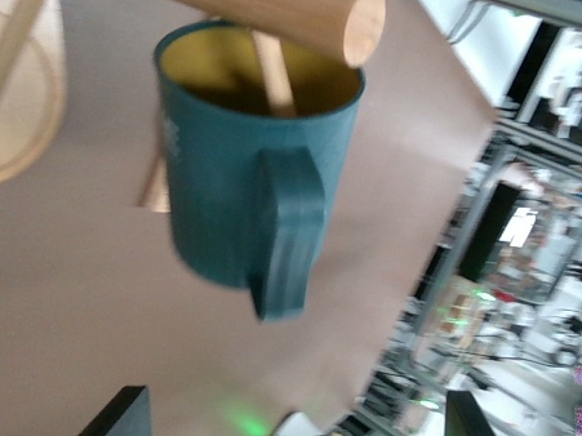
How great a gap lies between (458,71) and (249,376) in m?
0.812

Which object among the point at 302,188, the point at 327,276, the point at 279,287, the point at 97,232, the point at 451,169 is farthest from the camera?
the point at 451,169

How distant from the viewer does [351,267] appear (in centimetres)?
114.9

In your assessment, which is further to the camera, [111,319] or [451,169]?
[451,169]

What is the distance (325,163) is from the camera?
198mm

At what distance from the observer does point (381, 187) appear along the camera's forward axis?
1069 millimetres

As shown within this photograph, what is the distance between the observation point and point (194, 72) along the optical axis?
212 mm

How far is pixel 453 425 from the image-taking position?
136mm

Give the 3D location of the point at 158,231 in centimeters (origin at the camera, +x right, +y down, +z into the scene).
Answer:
(-14.6, 1.5, 56.8)

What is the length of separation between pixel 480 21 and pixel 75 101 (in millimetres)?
973

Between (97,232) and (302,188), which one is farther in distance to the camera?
(97,232)

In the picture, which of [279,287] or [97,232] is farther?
[97,232]

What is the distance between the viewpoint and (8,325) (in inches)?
18.43

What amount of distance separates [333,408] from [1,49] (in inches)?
62.57

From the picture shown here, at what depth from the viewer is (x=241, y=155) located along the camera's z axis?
0.609ft

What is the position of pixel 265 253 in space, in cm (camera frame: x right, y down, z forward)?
(-0.9, 1.3, 19.0)

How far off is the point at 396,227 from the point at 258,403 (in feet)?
1.837

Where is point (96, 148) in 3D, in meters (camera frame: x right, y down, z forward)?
(-0.172, -0.061, 0.459)

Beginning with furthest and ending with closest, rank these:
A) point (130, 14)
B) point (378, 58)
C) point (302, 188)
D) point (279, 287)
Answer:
point (378, 58)
point (130, 14)
point (279, 287)
point (302, 188)

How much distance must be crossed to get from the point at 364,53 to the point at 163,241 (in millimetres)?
459

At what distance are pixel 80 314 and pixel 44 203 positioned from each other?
0.471 ft

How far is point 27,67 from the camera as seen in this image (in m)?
0.373

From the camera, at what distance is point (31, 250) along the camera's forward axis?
45.3 centimetres
